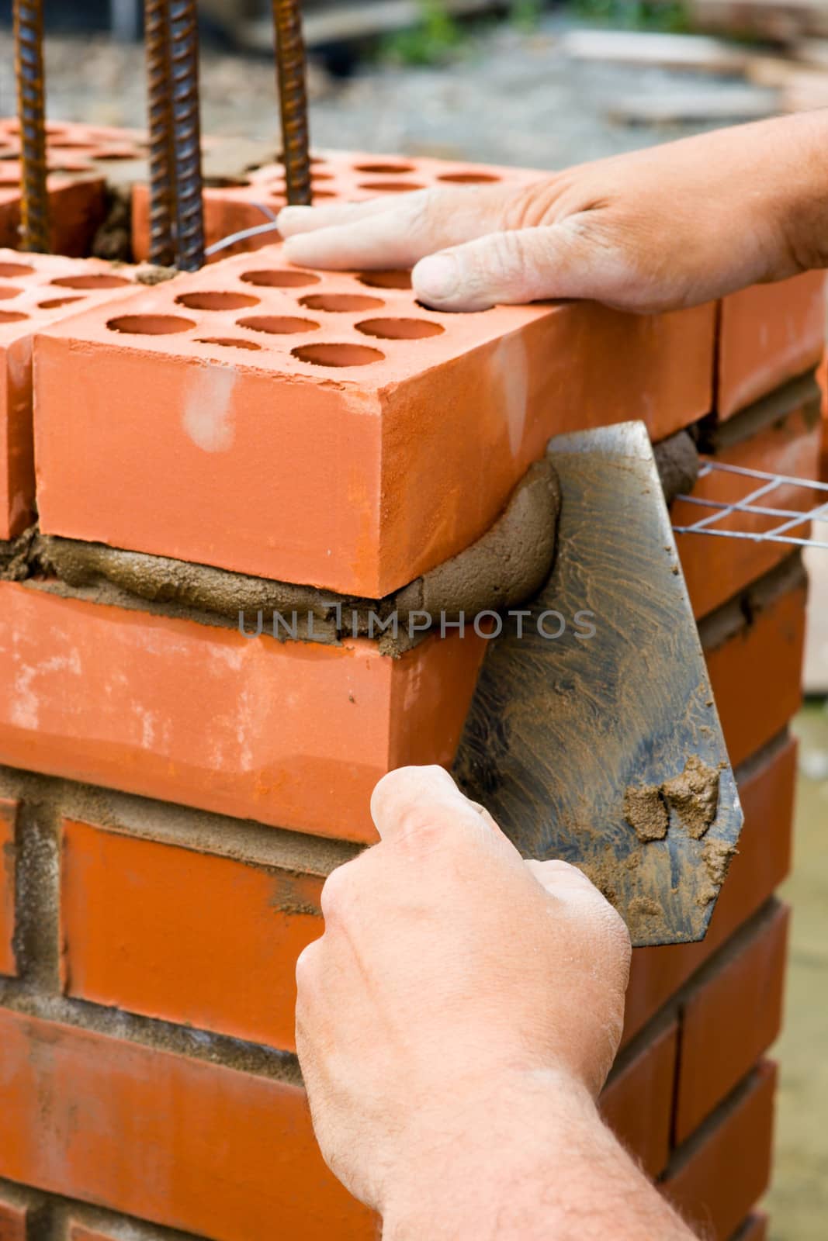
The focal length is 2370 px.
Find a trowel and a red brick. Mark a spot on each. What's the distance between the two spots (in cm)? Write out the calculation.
Trowel: pixel (611, 705), depth ≈ 78.1 cm
Red brick: pixel (328, 416), depth ≈ 72.0 cm
Difference in the image plane ≈ 12.8 cm
Depth difference = 78.1 - 72.0 = 6.1 cm
Total distance = sqrt(difference in the image plane^2 + depth difference^2) = sqrt(12.8^2 + 6.1^2) = 14.2 cm
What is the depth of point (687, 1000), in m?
0.994
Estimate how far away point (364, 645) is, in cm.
75.2
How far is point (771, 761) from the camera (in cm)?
104.4
